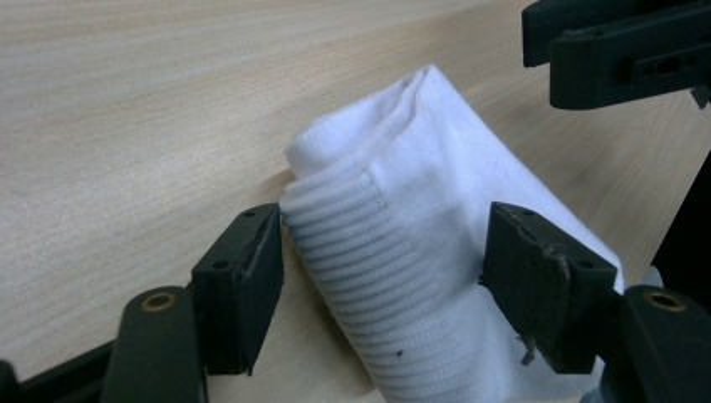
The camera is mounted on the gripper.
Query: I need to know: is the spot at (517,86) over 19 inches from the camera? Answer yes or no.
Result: no
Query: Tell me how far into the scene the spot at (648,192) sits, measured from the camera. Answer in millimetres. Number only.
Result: 258
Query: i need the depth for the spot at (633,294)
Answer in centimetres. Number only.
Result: 6.2
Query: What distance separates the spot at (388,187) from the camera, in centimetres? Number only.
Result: 8.6
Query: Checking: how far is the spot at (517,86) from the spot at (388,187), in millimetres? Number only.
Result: 165
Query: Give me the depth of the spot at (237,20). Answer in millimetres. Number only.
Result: 132
